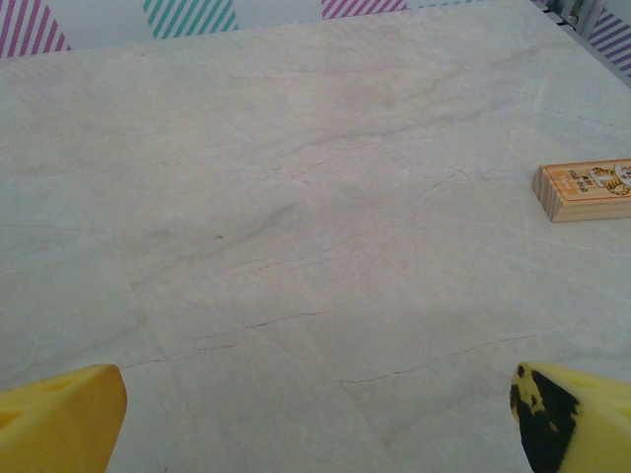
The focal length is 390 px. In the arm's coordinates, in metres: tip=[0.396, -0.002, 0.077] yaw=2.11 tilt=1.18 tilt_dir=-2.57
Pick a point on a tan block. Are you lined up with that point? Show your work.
Tan block: at (587, 190)
Going straight down, the gripper lands at: (328, 448)
Error right in the picture: about 0.133 m
Error up in the picture: about 0.109 m
Picture right, in the arm's axes = (cos(yaw), sin(yaw)) = (cos(2.11), sin(2.11)) = (-0.513, 0.858)
Picture up, in the arm's axes = (-sin(yaw), cos(yaw)) = (-0.858, -0.513)
Move = error right * picture right + error up * picture up = 0.133 * (-0.513, 0.858) + 0.109 * (-0.858, -0.513) = (-0.162, 0.058) m
Goal = tip + move = (0.396, -0.002) + (-0.162, 0.058) = (0.234, 0.056) m
Distance to move = sqrt((-0.162)^2 + 0.058^2) = 0.172 m
Lined up (within 0.02 m)? 0.172 >= 0.02, so no
